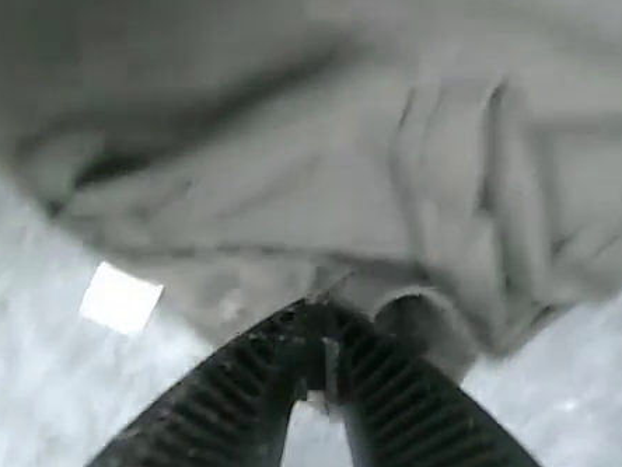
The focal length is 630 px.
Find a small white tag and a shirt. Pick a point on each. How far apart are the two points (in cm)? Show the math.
Small white tag: pixel (119, 299), depth ≈ 17.8 cm
Shirt: pixel (388, 176), depth ≈ 15.6 cm
Difference in the image plane ≈ 8.1 cm
Depth difference = 17.8 − 15.6 = 2.2 cm
Distance = √(difference in the image plane² + depth difference²) = √(8.1² + 2.2²) = 8.4 cm
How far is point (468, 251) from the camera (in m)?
0.16
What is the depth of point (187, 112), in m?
0.15
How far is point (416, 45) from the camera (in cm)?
14.4
